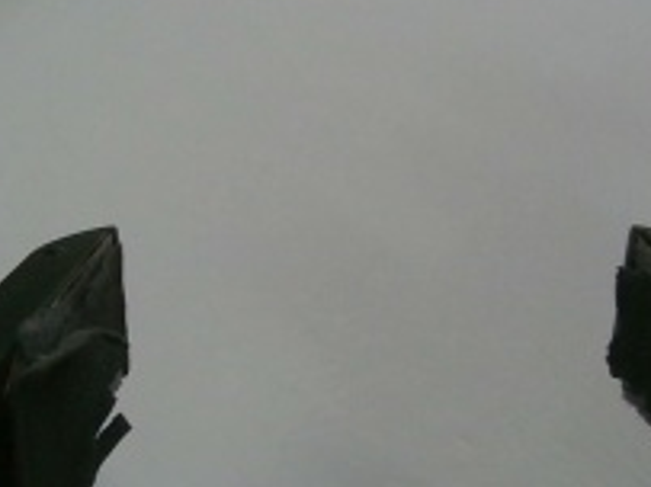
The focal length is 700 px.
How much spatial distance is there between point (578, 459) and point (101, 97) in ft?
0.71

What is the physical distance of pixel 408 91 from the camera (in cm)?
25.3

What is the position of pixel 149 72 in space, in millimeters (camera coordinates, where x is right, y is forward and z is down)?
(-72, 281, -70)

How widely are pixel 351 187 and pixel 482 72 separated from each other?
0.07 m

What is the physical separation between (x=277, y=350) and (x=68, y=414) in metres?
0.13

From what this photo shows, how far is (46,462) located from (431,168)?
0.18 meters

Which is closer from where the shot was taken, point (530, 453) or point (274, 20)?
point (530, 453)

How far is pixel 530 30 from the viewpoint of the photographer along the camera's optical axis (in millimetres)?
259

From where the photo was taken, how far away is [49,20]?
1.012 feet

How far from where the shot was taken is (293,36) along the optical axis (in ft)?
0.91

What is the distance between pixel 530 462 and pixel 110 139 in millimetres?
187

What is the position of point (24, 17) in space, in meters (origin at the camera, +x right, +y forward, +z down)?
(-0.138, 0.313, -0.104)

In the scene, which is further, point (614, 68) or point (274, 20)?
point (274, 20)

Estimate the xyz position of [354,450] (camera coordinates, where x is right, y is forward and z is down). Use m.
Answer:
(0.008, 0.193, 0.057)

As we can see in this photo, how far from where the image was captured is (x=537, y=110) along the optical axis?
0.788 feet

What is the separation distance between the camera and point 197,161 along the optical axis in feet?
0.83

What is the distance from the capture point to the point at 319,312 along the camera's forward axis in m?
0.22

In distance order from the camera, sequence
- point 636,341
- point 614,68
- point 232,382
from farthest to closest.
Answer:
1. point 614,68
2. point 232,382
3. point 636,341

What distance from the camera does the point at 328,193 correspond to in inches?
9.34

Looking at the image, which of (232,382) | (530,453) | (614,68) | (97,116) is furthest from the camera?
(97,116)

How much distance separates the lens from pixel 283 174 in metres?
0.24

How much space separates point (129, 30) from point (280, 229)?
127mm

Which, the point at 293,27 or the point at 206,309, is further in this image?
the point at 293,27
